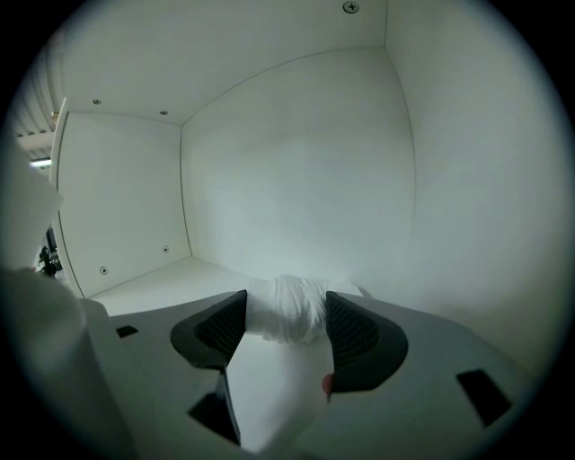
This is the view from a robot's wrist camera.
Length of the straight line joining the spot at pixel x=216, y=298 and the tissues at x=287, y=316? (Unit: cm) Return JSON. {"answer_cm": 5.2}
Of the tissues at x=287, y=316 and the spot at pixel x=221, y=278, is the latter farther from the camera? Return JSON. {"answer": true}
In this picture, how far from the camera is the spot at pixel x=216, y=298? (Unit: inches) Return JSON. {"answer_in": 2.9}
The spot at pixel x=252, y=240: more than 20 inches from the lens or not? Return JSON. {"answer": false}
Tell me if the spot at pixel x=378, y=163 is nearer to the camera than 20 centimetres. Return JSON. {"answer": true}
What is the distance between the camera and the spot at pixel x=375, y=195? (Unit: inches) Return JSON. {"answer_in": 4.6}
